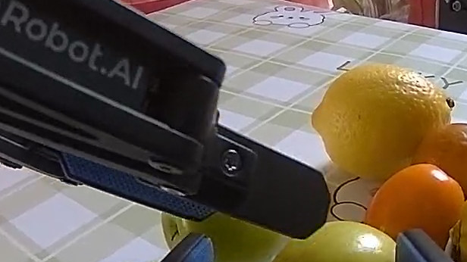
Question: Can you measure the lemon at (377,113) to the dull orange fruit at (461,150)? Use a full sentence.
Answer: distance from the lemon at (377,113) to the dull orange fruit at (461,150) is roughly 1.6 in

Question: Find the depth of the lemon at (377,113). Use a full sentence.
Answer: From the look of it, the lemon at (377,113) is 9.5 in from the camera.

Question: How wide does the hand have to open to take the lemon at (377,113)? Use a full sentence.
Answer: The lemon at (377,113) is roughly 2.2 in across.

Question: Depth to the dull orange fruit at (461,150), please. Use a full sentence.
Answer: The dull orange fruit at (461,150) has a depth from the camera of 8.7 in.

